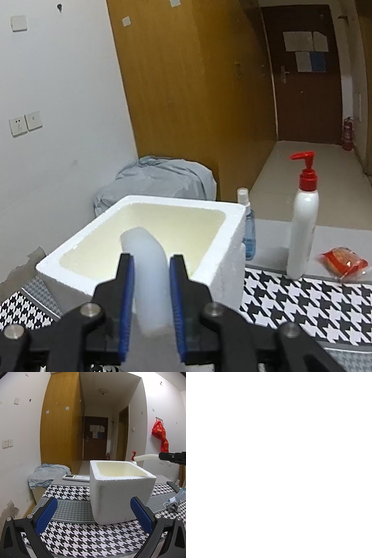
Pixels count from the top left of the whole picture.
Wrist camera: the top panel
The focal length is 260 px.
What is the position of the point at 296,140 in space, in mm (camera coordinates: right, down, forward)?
(1721, -698, 3616)

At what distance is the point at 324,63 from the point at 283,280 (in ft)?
12.000

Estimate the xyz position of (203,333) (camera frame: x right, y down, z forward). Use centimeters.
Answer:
(0.7, 4.5, 6.9)

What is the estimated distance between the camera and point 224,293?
0.747 ft

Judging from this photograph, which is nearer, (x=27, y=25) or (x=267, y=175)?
(x=27, y=25)

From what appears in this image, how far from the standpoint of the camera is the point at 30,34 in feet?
3.063

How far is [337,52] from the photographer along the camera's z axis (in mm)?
2736

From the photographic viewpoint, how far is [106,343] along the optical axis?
6.0 cm

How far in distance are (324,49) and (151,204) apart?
3.763 m

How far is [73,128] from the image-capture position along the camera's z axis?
1.268m

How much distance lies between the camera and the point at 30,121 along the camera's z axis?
102.3 cm

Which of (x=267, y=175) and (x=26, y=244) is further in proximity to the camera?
(x=267, y=175)

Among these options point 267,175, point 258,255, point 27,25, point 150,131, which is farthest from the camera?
point 267,175

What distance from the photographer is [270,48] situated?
3.187 m

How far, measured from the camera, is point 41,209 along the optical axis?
3.695 feet

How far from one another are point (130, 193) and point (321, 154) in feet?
8.934

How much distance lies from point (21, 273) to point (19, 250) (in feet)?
0.421
